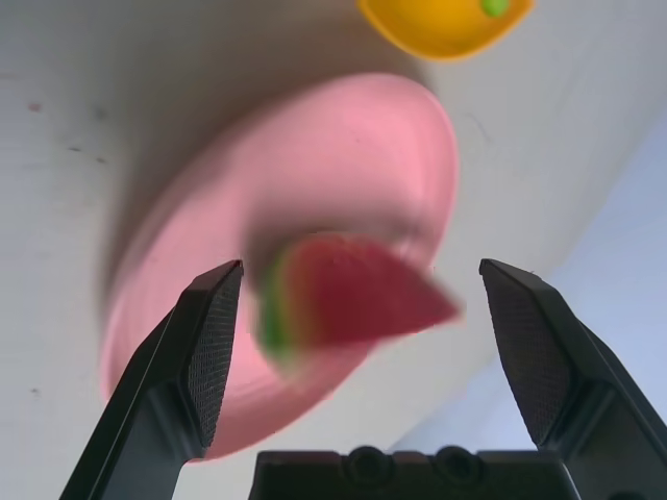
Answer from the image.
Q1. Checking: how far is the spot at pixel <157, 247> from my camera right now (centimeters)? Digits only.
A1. 14.5

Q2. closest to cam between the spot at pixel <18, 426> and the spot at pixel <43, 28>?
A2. spot at pixel <43, 28>

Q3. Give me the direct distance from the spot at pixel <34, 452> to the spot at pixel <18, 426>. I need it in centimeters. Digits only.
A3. 1.8

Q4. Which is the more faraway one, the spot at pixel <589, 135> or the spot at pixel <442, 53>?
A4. spot at pixel <589, 135>

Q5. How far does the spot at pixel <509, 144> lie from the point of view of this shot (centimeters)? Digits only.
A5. 26.9

